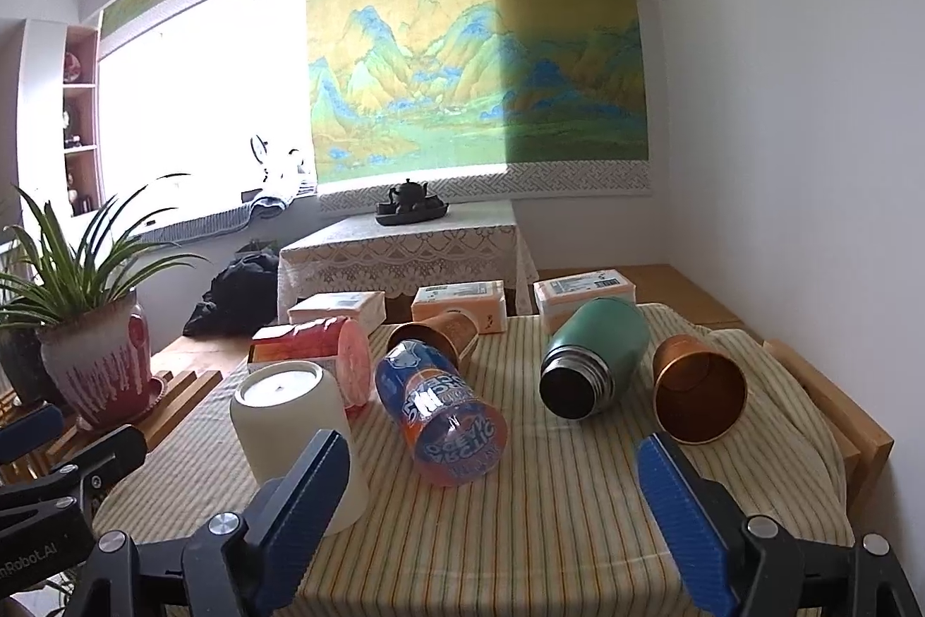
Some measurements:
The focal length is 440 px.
[request] How wide does the hand have to open to take the orange-blue plastic cup?
A) 3.9 inches
B) 2.2 inches
[reply] B
[request] How far is the green flask from me, looking through this camera?
A) 7.2 inches
B) 12.4 inches
C) 21.4 inches
D) 4.1 inches
[reply] B
[request] Checking: how far is the orange-blue plastic cup from my camera right now?
A) 10.4 inches
B) 19.7 inches
[reply] A
